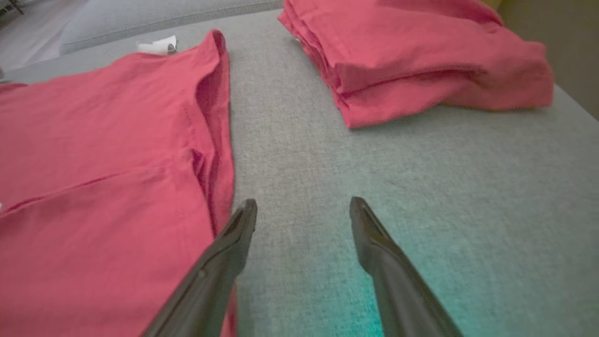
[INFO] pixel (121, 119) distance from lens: 16.2 centimeters
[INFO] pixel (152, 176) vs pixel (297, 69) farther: Pixel (297, 69)
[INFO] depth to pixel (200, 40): 22.7 centimeters
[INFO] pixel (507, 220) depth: 11.2 centimeters
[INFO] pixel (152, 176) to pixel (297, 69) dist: 13.0 centimeters
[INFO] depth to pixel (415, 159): 13.2 centimeters
